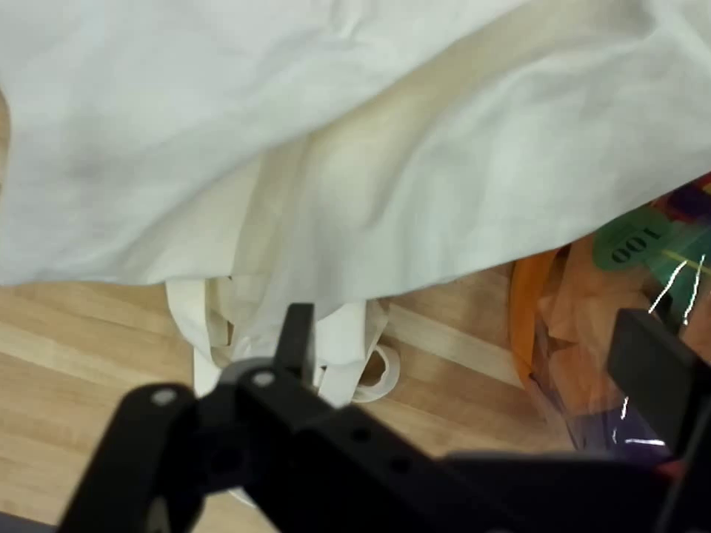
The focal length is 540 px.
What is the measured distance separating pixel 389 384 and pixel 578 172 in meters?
0.23

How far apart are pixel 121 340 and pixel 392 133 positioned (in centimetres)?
28.7

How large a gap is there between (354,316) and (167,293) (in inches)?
4.73

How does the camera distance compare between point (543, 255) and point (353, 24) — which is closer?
point (353, 24)

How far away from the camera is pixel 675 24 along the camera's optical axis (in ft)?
0.60

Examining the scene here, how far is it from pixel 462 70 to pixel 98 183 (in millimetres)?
141

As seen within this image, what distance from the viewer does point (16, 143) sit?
0.19m

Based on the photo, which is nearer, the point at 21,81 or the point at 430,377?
the point at 21,81

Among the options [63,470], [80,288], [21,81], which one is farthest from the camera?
[63,470]

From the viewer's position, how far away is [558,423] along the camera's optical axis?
35.2 centimetres

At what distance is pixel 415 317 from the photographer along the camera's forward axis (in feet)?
1.29

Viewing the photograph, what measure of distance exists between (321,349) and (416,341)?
98 millimetres

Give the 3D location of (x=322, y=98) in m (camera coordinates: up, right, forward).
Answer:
(0.060, -0.012, 0.194)

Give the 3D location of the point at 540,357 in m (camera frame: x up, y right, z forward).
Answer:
(-0.060, 0.122, 0.358)

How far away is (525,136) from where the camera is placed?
0.20 m

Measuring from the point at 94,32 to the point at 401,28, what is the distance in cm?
10.6

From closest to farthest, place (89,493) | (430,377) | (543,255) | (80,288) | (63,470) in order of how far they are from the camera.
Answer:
(89,493) < (543,255) < (80,288) < (430,377) < (63,470)

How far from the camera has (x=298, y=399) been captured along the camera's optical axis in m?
0.11

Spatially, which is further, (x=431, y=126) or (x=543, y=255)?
(x=543, y=255)

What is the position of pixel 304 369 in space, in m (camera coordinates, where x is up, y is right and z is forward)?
(-0.024, -0.012, 0.128)

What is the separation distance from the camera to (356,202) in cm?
20.5

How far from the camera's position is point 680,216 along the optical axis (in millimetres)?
275

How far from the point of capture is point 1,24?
191 millimetres
